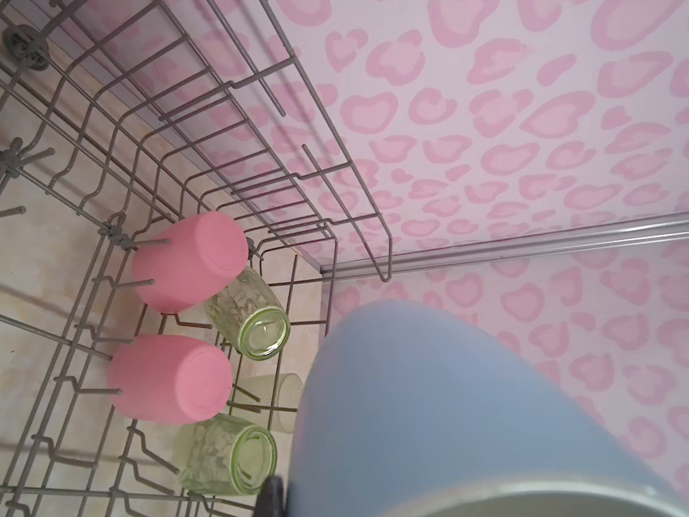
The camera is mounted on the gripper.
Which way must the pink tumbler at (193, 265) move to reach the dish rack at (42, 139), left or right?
left
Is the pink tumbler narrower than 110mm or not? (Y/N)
Y
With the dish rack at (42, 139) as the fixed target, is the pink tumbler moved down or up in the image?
up
